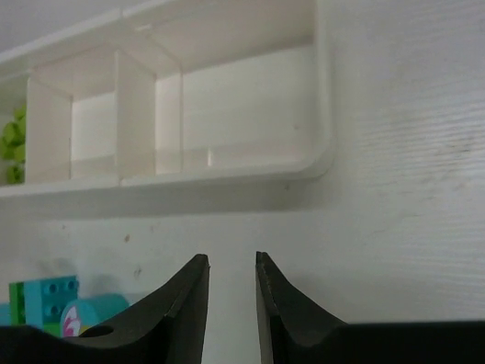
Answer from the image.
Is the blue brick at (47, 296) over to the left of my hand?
yes
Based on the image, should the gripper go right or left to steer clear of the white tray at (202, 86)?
right
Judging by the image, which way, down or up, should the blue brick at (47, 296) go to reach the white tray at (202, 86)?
up
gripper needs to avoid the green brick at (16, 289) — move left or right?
right
